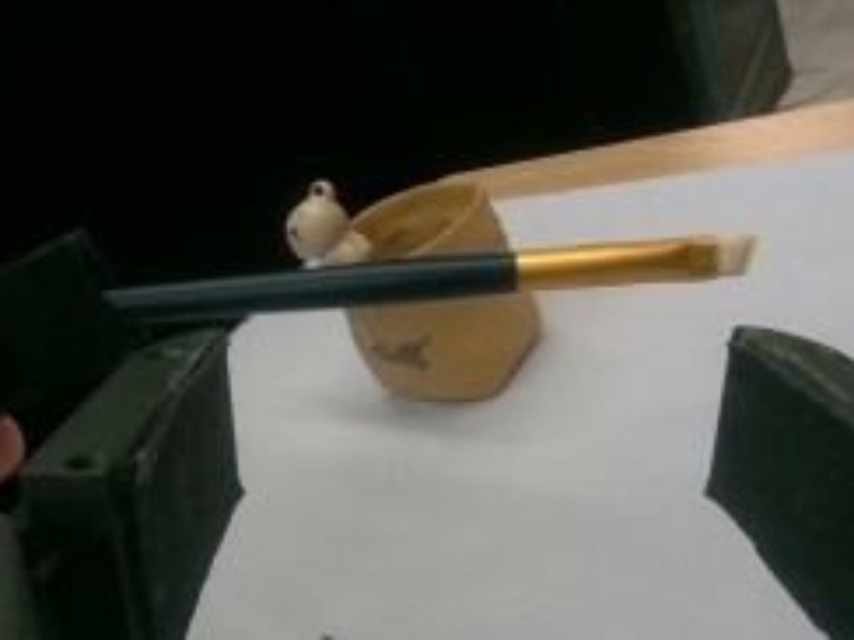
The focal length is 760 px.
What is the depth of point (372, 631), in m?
0.259
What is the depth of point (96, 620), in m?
0.074
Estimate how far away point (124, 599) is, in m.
0.073
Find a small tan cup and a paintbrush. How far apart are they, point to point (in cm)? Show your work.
Small tan cup: at (442, 347), depth ≈ 31.7 cm
Paintbrush: at (694, 257), depth ≈ 13.0 cm
Difference across the image ≈ 3.8 cm
Depth difference = 31.7 - 13.0 = 18.7 cm
Total distance = √(difference across the image² + depth difference²) = √(3.8² + 18.7²) = 19.1 cm
